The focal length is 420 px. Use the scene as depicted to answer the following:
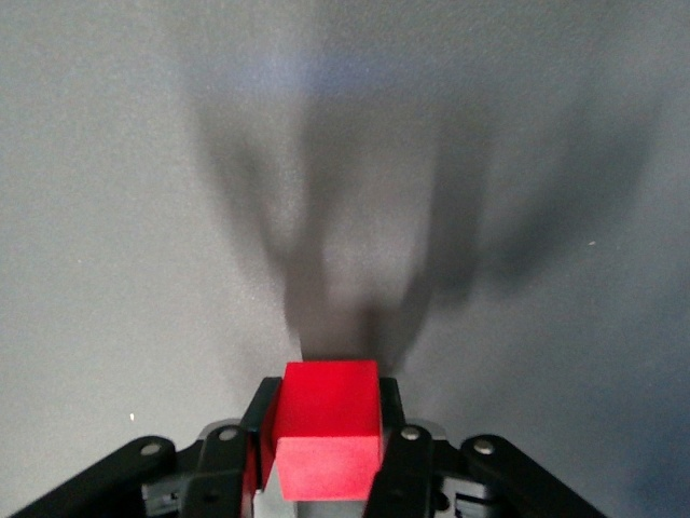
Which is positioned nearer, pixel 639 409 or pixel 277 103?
pixel 277 103

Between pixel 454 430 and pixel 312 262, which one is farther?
pixel 454 430

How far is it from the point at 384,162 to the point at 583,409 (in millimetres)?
146

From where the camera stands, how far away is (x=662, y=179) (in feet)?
0.425

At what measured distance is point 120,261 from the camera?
15.3cm

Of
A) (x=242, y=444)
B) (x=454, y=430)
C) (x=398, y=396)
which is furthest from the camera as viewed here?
(x=454, y=430)

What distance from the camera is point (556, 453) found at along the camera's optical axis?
0.203 meters

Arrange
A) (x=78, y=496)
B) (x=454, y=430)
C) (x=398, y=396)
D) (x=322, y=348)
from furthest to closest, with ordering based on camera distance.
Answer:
(x=454, y=430) → (x=322, y=348) → (x=398, y=396) → (x=78, y=496)

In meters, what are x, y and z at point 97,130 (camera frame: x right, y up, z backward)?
(-0.077, 0.040, -0.128)

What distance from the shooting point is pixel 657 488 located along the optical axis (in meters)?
0.215

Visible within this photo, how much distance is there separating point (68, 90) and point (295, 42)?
0.227ft

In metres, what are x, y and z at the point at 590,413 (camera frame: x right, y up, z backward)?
(0.110, -0.069, -0.187)

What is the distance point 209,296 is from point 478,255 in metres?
0.101

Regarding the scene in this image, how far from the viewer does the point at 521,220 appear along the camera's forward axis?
139mm

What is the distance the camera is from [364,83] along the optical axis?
0.388ft

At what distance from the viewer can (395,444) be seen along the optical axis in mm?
112

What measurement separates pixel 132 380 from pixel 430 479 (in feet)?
0.488

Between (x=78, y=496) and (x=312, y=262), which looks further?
(x=312, y=262)

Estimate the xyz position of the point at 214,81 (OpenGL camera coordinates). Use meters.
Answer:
(-0.038, 0.052, -0.119)

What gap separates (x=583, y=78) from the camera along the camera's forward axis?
0.115 metres

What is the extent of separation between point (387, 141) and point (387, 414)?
0.278 feet

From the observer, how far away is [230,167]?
5.24 inches

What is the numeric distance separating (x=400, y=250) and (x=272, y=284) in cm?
4.9
